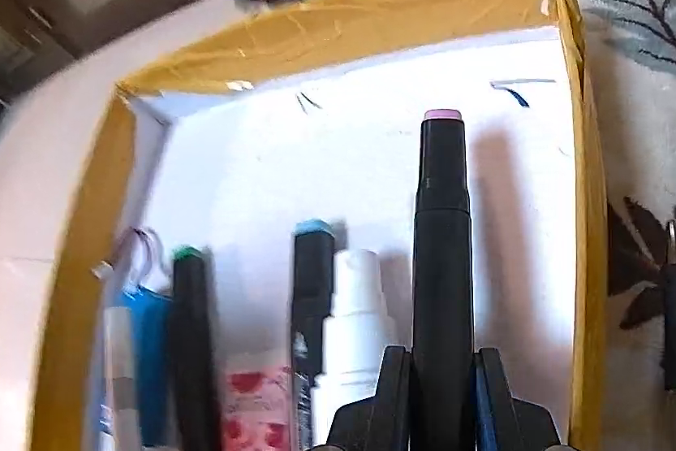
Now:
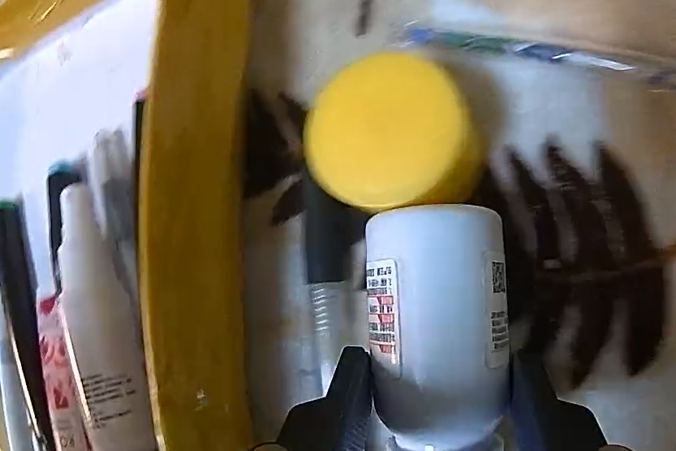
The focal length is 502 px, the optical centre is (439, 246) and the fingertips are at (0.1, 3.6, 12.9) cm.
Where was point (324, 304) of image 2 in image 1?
out of view
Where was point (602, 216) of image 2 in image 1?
out of view
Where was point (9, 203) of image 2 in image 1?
[196, 252]
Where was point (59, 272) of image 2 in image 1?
[317, 346]
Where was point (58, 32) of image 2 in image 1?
[303, 78]
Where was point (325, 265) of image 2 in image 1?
out of view
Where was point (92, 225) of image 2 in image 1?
[389, 300]
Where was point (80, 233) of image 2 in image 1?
[372, 307]
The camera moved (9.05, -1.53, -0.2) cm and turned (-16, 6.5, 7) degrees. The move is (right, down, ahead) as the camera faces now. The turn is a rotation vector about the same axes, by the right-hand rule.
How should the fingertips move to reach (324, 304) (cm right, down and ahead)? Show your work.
Same point in image 1: out of view, so can't triangulate
Estimated depth ≈ 14.5 cm
Right of the camera = (x - centre x) · depth / focal length = (324 - 439) · 14.5 / 502 = -3.3 cm
Down from the camera = (y - centre y) · depth / focal length = (304 - 246) · 14.5 / 502 = 1.7 cm
Offset = (right, down, depth) - fingertips = (-3.3, 1.7, 14.5) - (0.1, 3.6, 12.9) = (-3.4, -1.9, 1.6) cm
Between the fingers? no
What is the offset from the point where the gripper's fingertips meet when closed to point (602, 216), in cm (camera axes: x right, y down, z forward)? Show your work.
Same point in image 1: out of view, so can't triangulate
Estimated depth ≈ 12.5 cm
Right of the camera ≈ 4.2 cm
Down from the camera ≈ -0.8 cm
Offset = (right, down, depth) - fingertips = (4.2, -0.8, 12.5) - (0.1, 3.6, 12.9) = (4.1, -4.4, -0.4) cm
Between the fingers? no
